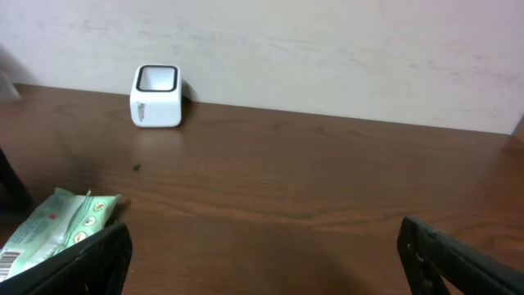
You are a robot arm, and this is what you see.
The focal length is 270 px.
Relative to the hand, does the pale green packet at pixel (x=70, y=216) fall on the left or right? left
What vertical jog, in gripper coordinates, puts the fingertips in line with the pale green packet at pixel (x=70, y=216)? down 10.6 cm
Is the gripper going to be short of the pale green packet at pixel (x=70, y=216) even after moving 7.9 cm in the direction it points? yes
